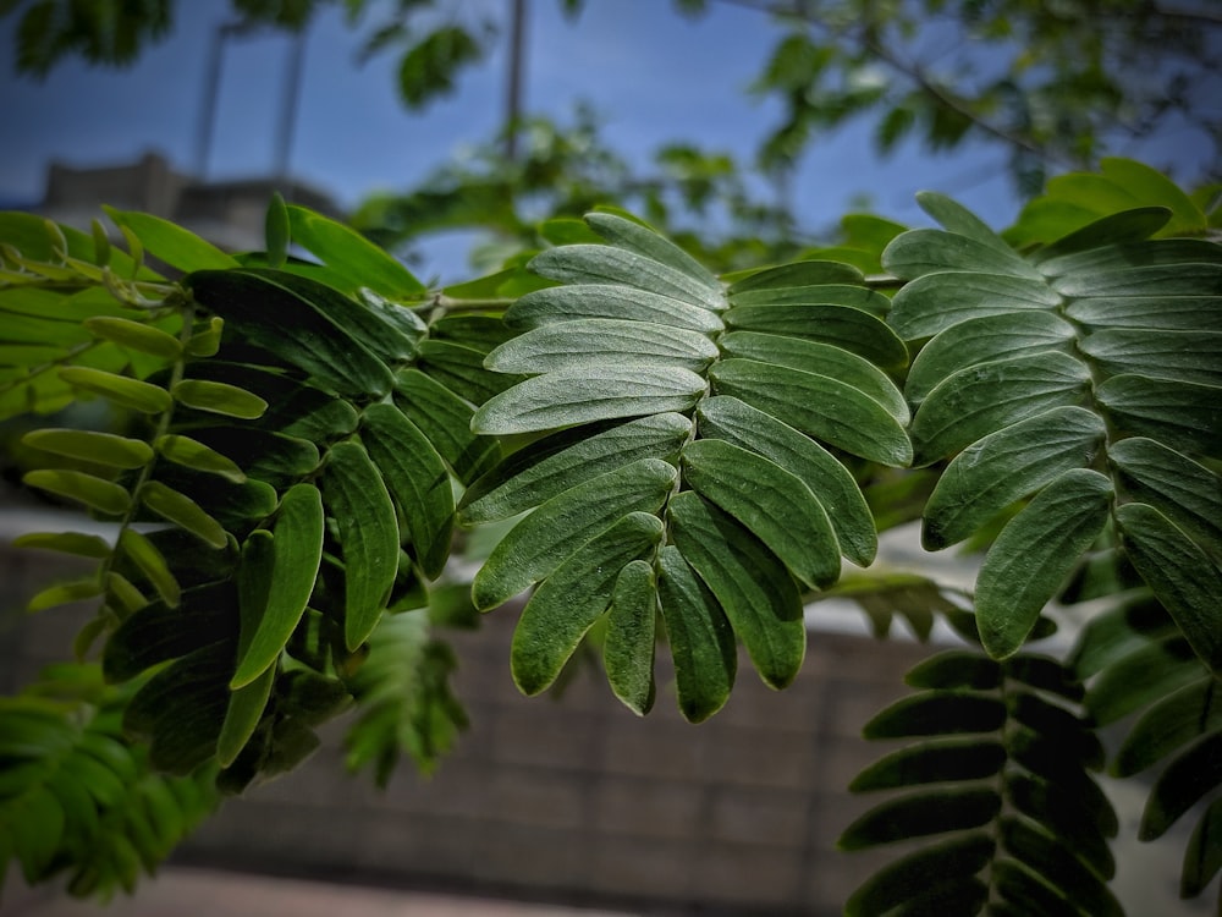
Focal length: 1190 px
With the gripper opened to 2 inches, will the fern-like frond at <683, 459> fit between the fingers? Yes or no?
no
Along the viewing direction, how far away is the fern-like frond at <683, 459>?
9.4 inches.
Check the length of the green leaf at <570, 465>.
Around 1.9 inches, longest side.
How long is the sunlit leaf at <567, 527> in actual size?
I'd guess 1.8 inches.
What depth does the camera see the green leaf at <570, 465> at?
9.3 inches or so.
How far apart, point to point, are the green leaf at <570, 465> and the sunlit leaf at <567, 527>?
Straight line: 0.6 inches.
